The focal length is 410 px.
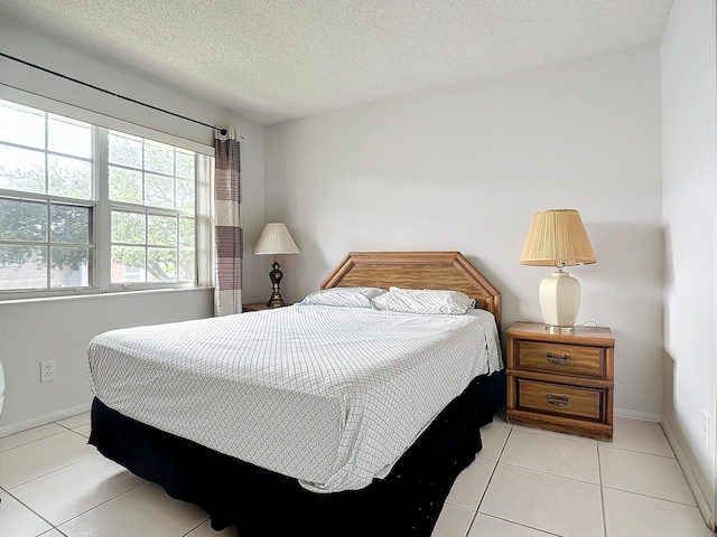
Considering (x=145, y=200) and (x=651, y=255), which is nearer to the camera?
(x=651, y=255)

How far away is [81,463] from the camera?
2057 mm

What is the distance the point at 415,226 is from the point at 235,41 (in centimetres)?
181

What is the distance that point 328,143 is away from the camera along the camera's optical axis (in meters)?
3.76

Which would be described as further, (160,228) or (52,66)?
(160,228)

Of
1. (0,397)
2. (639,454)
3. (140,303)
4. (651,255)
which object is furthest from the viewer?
(140,303)

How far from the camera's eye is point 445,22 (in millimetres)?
2342

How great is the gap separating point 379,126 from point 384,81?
1.46ft

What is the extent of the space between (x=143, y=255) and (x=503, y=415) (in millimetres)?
2880

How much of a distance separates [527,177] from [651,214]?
79cm

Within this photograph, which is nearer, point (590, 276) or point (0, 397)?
point (0, 397)

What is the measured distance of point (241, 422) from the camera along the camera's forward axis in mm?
1341

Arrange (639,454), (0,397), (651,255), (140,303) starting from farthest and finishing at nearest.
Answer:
(140,303) > (651,255) > (639,454) > (0,397)

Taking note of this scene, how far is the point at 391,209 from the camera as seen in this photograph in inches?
135

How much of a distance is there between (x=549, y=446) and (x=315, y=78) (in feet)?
9.48

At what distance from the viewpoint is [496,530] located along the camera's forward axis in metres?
1.52

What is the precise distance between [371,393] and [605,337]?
1.73 meters

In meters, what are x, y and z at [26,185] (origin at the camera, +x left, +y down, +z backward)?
(2.04, -0.51, -2.51)

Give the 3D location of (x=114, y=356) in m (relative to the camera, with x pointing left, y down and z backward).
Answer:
(1.08, 0.39, -1.82)

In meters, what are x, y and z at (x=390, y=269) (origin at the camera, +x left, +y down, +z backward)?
(-0.26, 0.00, -3.36)

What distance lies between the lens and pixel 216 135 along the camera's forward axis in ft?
11.7

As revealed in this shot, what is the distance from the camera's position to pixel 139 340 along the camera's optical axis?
1.82m

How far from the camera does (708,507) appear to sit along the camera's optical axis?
1558 millimetres
